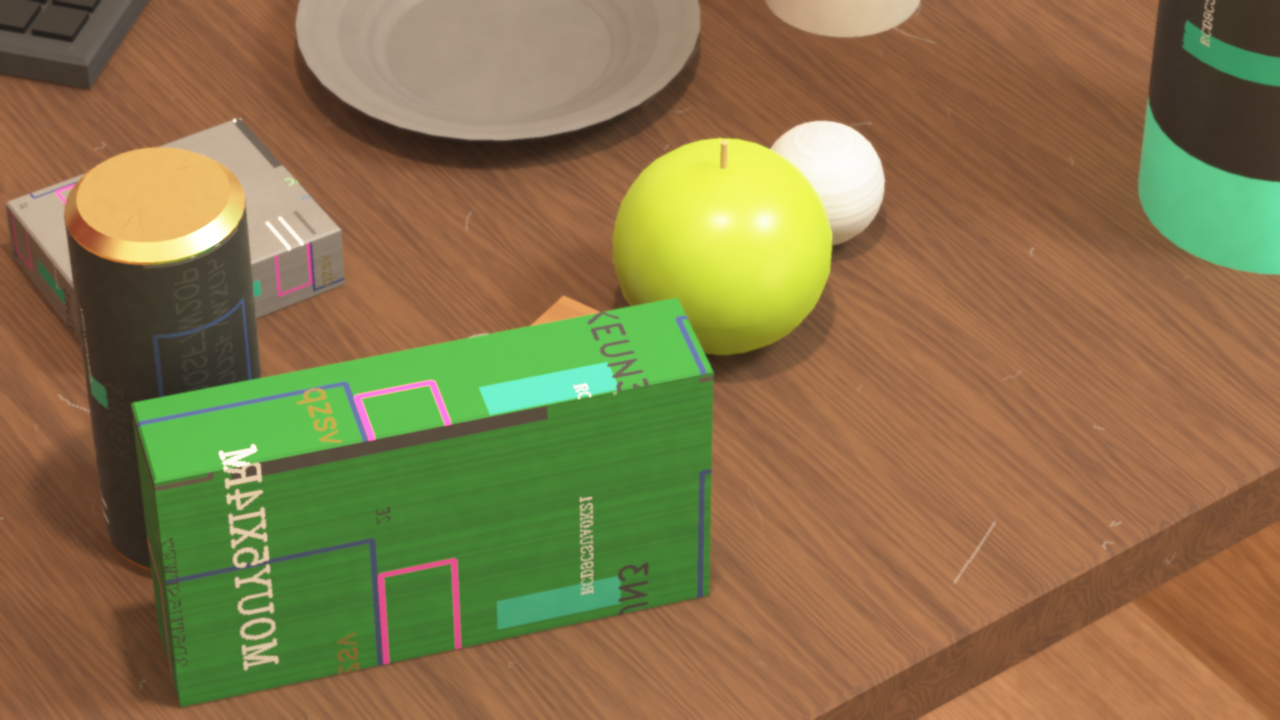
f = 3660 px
> What is the Euclidean distance between the can seen at (156, 303) and the box seen at (427, 499)? Round it.
4 in
> how long is the box seen at (427, 499)
Round it.
7 in
> I'd like the distance from the camera to the box seen at (427, 499). Round it.
42 in
